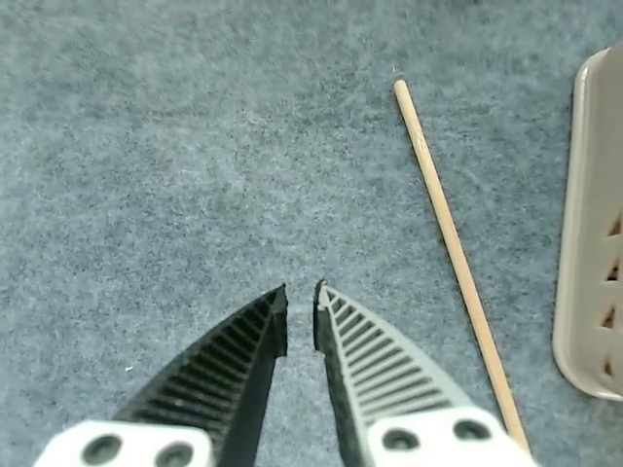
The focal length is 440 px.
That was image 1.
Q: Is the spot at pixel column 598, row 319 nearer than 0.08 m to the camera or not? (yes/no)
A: no
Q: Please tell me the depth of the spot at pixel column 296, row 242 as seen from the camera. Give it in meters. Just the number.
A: 0.195
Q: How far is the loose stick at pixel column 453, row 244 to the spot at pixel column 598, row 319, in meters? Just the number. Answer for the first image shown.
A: 0.056
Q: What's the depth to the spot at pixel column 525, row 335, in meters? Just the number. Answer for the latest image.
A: 0.177
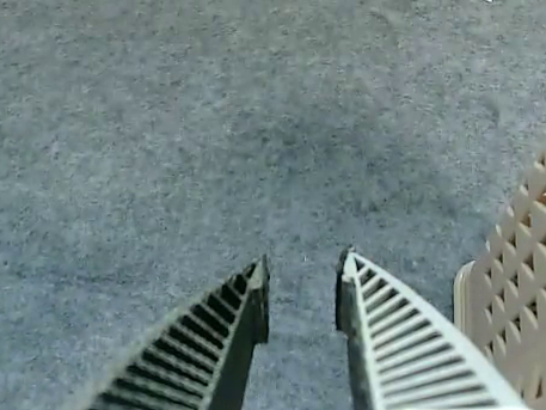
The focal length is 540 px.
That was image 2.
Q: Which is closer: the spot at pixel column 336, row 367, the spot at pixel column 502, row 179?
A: spot at pixel column 336, row 367
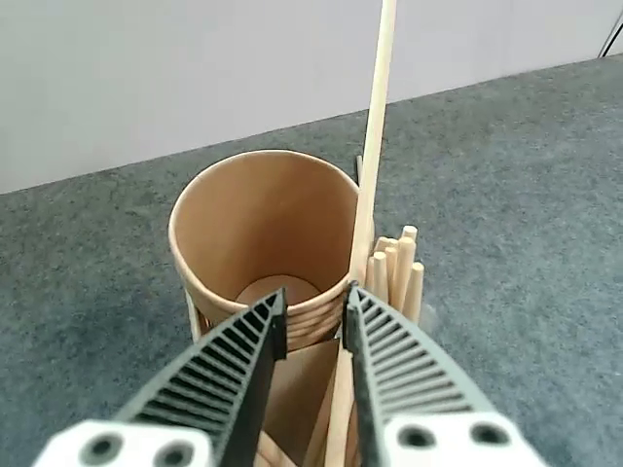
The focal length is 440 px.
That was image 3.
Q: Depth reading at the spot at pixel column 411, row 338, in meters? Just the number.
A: 0.103
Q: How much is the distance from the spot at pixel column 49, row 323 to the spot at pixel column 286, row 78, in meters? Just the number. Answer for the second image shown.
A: 0.195
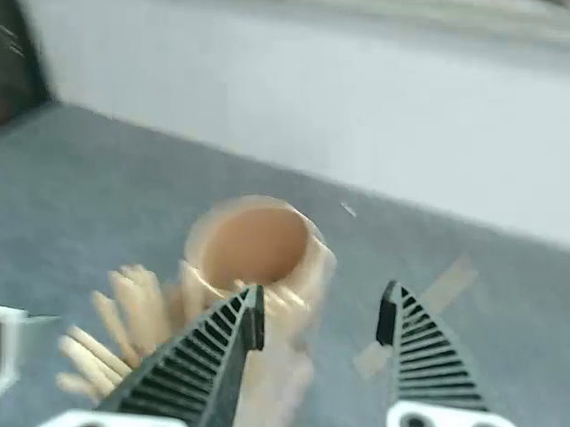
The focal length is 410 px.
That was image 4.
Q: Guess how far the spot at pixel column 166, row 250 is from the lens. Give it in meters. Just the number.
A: 0.471
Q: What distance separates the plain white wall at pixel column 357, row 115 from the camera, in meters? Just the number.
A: 0.497
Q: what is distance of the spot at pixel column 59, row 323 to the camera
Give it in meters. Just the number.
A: 0.401
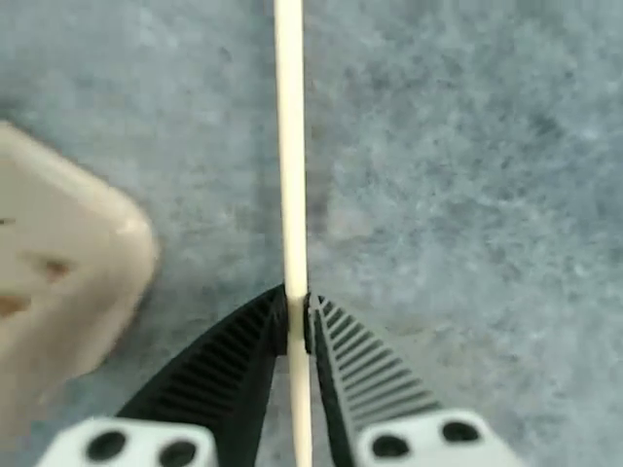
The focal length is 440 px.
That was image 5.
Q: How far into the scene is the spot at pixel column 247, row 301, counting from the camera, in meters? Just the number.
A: 0.132
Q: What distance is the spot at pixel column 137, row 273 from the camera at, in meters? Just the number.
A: 0.127
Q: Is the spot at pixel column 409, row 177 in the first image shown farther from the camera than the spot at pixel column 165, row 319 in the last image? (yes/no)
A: yes
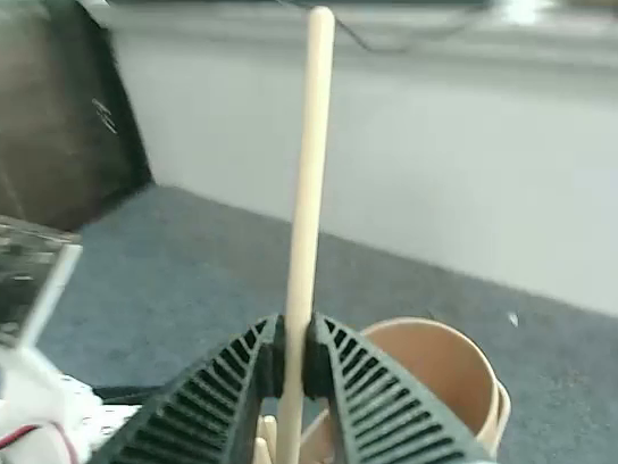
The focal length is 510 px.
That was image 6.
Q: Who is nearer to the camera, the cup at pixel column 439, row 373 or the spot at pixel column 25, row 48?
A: cup at pixel column 439, row 373
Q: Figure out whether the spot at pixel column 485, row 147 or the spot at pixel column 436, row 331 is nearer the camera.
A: spot at pixel column 436, row 331
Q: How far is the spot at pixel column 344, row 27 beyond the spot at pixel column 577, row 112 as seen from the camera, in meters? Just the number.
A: 0.068
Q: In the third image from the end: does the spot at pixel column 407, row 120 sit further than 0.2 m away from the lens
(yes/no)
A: yes
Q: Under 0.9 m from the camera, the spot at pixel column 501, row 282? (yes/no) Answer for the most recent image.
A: yes
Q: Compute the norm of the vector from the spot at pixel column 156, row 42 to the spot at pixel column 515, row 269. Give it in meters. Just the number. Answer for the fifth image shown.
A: 0.110
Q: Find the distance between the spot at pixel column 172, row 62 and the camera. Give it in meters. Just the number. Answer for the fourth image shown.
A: 0.582
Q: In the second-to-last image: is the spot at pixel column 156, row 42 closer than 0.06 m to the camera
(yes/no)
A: no
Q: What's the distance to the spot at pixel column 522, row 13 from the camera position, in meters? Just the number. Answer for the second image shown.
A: 0.365
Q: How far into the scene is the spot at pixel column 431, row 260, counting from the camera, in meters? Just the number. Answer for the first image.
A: 0.186
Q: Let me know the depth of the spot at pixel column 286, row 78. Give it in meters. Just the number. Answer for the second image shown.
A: 0.344
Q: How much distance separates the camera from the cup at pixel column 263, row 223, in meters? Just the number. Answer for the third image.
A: 0.209
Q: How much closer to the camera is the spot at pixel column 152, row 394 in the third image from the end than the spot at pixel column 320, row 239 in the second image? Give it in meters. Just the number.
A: 0.203
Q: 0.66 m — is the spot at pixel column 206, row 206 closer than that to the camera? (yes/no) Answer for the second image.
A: yes
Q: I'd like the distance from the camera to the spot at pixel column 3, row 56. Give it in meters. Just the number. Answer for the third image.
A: 0.355
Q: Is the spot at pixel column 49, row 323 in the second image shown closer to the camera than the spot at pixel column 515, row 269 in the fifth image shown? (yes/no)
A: no
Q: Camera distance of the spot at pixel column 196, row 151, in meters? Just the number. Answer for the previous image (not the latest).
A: 0.115
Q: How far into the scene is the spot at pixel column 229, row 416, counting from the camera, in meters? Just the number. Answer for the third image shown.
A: 0.085
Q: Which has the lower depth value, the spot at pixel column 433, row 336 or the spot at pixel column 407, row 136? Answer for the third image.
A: spot at pixel column 433, row 336
